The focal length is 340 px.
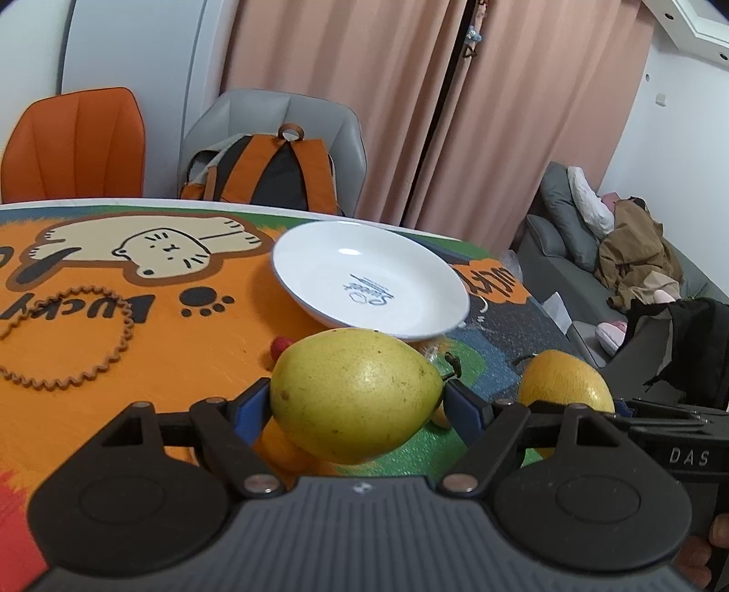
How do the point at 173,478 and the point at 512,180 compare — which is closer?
the point at 173,478

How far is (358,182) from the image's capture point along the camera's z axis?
789mm

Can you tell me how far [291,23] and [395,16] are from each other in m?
0.458

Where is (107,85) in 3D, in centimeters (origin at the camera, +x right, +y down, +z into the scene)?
(-78.0, -67.2, 65.5)

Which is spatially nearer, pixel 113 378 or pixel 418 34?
pixel 113 378

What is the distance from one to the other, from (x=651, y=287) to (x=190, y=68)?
7.547ft

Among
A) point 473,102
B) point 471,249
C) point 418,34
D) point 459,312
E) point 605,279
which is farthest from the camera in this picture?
point 605,279

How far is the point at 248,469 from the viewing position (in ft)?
0.209

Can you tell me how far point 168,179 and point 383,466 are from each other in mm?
1081

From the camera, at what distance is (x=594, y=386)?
0.153m

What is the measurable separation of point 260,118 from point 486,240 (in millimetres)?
1632

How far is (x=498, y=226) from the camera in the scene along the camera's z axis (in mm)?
1958

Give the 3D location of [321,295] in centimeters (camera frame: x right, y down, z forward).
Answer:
(-3.8, -0.8, 33.8)

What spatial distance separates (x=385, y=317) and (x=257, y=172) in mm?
520

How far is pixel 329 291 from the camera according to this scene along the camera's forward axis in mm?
349

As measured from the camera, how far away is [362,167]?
30.89 inches

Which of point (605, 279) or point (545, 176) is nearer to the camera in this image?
point (605, 279)

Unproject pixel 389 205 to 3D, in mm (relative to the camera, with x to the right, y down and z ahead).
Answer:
(149, -504, 1695)

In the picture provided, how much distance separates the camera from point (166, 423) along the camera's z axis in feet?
0.281

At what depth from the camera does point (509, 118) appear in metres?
1.489

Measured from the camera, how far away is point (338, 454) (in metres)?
0.116

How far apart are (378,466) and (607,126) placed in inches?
102.07

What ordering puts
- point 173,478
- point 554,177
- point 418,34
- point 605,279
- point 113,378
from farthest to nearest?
point 554,177
point 605,279
point 418,34
point 113,378
point 173,478
